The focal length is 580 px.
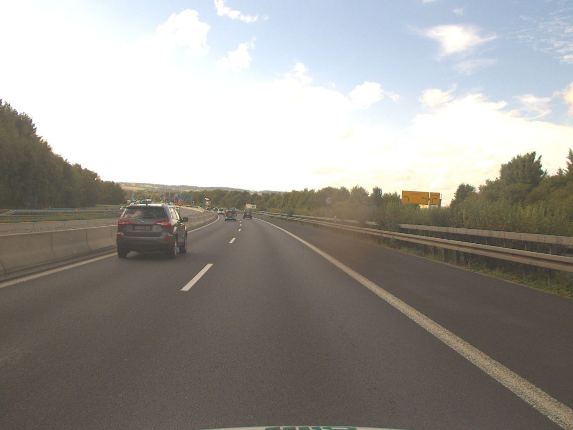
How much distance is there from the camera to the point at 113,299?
10.1 meters

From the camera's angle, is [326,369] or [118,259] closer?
[326,369]

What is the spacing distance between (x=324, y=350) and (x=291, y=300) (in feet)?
11.8

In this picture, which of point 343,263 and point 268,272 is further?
point 343,263

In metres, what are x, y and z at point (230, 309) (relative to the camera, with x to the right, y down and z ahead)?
(-0.90, 1.45, 9.33)

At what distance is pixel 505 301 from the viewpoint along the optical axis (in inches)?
420

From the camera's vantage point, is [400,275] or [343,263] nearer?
[400,275]

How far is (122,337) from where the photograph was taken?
7.06 meters

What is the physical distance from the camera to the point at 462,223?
2059 cm

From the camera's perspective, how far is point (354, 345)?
6873mm

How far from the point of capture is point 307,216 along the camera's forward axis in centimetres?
7282

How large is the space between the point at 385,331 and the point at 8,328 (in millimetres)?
4998

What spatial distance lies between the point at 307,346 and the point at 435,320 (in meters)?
2.61

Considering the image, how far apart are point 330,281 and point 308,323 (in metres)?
5.19

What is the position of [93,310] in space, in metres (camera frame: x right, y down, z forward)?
(-2.97, 1.41, 8.88)

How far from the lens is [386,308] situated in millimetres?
9519

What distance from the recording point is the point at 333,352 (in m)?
6.52

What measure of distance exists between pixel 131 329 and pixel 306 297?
159 inches

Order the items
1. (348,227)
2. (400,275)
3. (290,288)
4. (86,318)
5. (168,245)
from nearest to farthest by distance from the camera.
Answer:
(86,318), (290,288), (400,275), (168,245), (348,227)

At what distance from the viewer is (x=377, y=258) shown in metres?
20.5

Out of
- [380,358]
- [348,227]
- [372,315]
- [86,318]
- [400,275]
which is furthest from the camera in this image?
[348,227]

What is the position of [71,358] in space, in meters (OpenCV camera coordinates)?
(-2.27, 1.44, 6.07)

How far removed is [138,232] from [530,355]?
40.0ft
